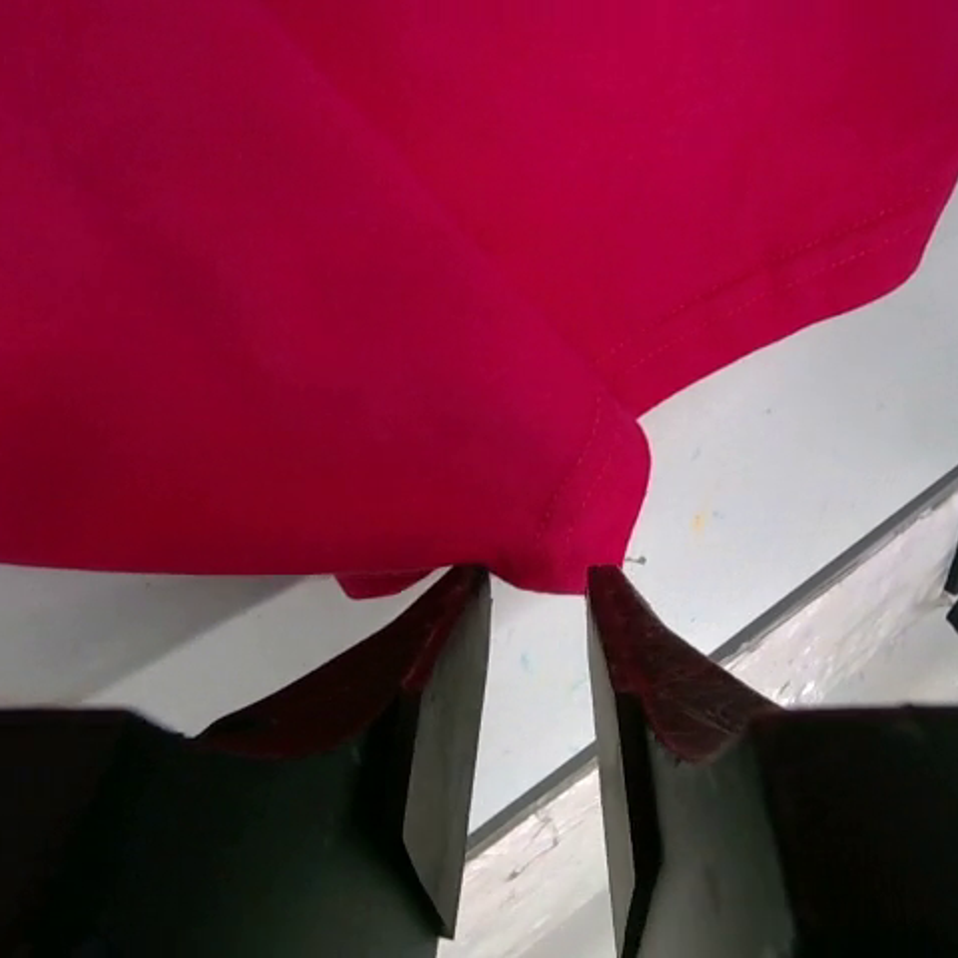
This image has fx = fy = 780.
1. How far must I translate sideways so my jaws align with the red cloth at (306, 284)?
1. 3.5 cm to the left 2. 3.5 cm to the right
1. 3.5 cm to the left
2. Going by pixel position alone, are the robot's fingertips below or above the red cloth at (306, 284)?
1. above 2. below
2. below
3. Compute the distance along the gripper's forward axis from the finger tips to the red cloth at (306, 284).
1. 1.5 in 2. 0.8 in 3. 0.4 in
2. 0.8 in
